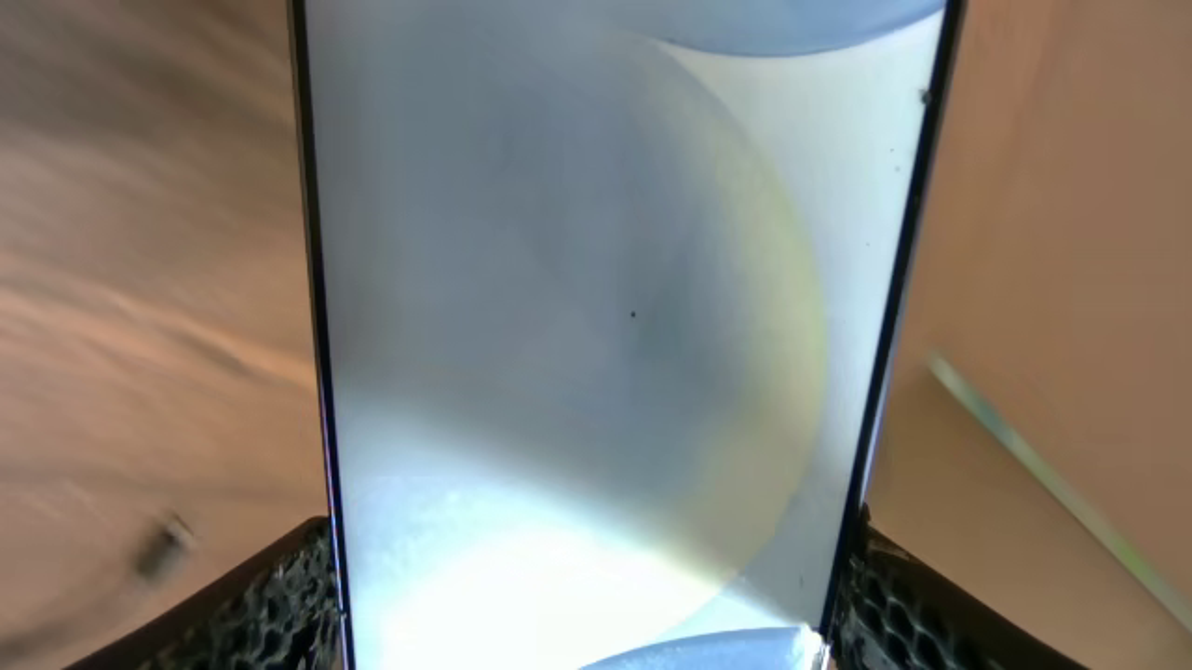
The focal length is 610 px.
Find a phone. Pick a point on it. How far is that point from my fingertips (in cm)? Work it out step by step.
Where the fingertips would meet: pixel (591, 549), depth ≈ 9.5 cm
Phone: pixel (615, 175), depth ≈ 7.4 cm
Forward = object depth - fingertip depth = 7.4 - 9.5 = -2.1 cm
Right of the fingertips ≈ 0.3 cm
Down from the fingertips ≈ -5.3 cm
Distance = √(forward² + right² + down²) = √((-2.1)² + 0.3² + (-5.3)²) = 5.7 cm
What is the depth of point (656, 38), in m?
0.069
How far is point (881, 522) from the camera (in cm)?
90.6
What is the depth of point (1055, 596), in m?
0.794
